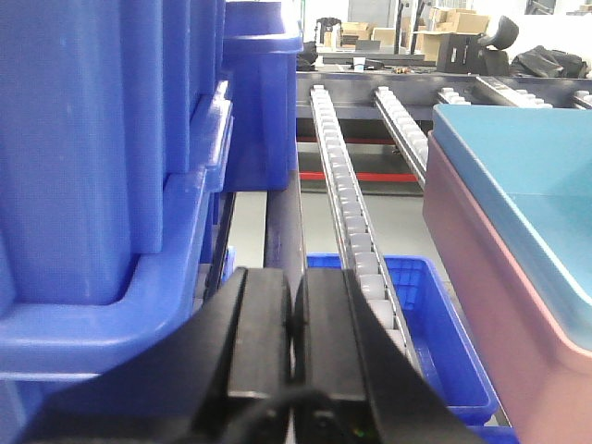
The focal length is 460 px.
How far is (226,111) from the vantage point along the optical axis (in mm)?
360

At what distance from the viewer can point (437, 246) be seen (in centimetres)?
43.5

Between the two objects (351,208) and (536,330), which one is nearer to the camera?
(536,330)

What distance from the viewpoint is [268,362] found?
8.1 cm

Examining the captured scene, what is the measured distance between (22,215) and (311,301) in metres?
0.108

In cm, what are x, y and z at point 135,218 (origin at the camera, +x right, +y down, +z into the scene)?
(-5.5, 0.6, 16.9)

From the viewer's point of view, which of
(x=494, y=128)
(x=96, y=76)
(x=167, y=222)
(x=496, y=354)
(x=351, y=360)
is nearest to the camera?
(x=351, y=360)

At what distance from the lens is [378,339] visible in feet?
0.281

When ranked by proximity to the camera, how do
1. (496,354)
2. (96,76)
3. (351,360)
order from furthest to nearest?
(496,354), (96,76), (351,360)

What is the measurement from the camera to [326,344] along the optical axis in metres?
0.083

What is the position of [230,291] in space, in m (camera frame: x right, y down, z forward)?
(-0.012, 0.020, 0.102)

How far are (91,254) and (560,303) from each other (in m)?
0.211

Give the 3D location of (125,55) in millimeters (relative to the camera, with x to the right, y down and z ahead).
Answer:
(-56, -52, 163)

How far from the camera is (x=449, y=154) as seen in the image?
0.395 m

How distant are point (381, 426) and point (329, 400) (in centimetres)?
1.0

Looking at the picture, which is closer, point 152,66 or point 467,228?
point 152,66

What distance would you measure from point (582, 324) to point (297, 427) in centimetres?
18.9

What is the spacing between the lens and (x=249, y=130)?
1.611 ft

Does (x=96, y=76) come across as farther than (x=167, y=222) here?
No

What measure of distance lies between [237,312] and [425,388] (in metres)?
0.039

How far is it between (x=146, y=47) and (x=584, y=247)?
1.388 feet

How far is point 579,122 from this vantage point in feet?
1.521

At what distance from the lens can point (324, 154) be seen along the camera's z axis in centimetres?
75.5
